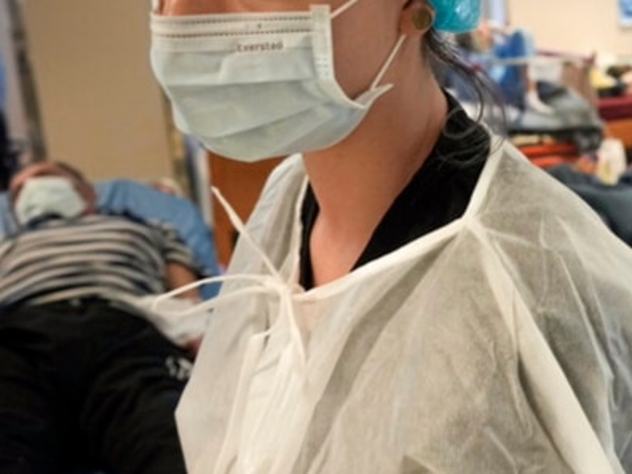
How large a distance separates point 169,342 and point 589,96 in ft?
9.30

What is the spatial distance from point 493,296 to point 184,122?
0.34 m

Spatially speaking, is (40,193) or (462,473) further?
(40,193)

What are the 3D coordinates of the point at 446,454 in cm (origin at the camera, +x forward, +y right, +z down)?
(64, 10, 17)

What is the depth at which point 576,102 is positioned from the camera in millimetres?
3743

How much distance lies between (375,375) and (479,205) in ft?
0.55

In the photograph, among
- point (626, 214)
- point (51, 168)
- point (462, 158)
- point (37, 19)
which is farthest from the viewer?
point (37, 19)

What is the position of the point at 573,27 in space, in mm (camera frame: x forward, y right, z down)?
(5661, 1859, -1514)

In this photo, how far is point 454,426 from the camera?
64 cm

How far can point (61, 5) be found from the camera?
129 inches

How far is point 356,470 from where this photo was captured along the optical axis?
698 millimetres

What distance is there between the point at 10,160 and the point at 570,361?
3.45m

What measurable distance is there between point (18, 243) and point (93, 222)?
0.59ft

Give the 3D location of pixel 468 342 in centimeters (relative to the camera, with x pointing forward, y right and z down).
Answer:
(66, 12, 8)

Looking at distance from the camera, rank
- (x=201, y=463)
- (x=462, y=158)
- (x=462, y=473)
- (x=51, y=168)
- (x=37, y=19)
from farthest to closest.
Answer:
1. (x=37, y=19)
2. (x=51, y=168)
3. (x=201, y=463)
4. (x=462, y=158)
5. (x=462, y=473)

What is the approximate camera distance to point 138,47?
11.1 ft

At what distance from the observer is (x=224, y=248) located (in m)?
2.51

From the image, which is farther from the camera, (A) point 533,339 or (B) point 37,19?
(B) point 37,19

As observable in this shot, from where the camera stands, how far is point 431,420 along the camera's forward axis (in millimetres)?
649

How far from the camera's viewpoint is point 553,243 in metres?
0.69

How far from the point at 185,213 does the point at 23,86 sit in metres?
0.94

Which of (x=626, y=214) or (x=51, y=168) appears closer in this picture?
(x=626, y=214)

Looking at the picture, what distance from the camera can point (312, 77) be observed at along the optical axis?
0.70m
